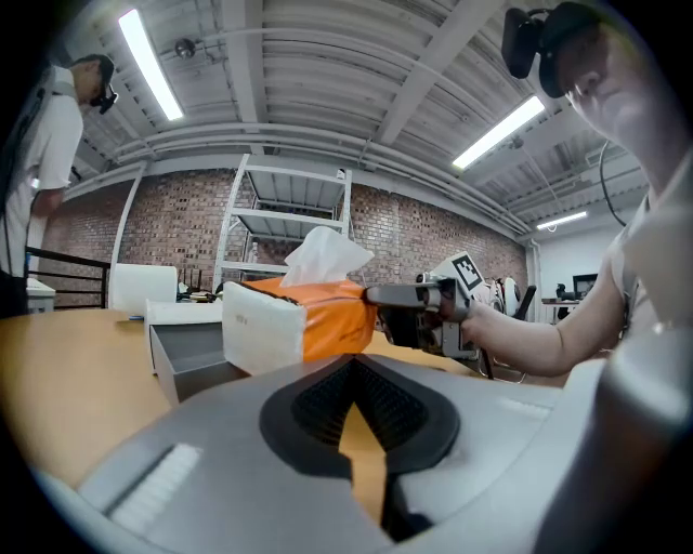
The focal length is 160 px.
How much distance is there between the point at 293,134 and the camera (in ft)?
5.45

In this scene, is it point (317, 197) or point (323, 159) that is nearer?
point (317, 197)

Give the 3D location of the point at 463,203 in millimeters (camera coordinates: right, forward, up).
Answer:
(2325, 2726, 1436)

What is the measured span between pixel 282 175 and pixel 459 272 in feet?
5.19

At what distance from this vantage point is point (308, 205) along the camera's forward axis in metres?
1.85

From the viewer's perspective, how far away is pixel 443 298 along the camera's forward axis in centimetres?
21.1

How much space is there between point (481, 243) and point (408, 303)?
369.4cm

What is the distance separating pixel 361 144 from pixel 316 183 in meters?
0.92

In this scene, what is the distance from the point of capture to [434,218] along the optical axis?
244.9 cm

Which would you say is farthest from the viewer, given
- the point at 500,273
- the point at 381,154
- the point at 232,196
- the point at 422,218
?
the point at 500,273

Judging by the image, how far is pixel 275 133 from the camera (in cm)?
156.8

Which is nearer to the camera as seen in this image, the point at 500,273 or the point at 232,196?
the point at 232,196

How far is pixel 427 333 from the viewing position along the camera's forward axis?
22.2cm

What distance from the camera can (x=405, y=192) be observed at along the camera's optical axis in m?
2.36

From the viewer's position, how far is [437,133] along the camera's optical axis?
1.67 metres

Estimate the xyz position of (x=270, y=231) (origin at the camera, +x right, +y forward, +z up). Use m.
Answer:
(-0.804, 1.564, 0.459)

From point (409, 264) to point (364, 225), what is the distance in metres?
0.84

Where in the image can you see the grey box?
[190, 352]

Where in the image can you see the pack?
[314,325]
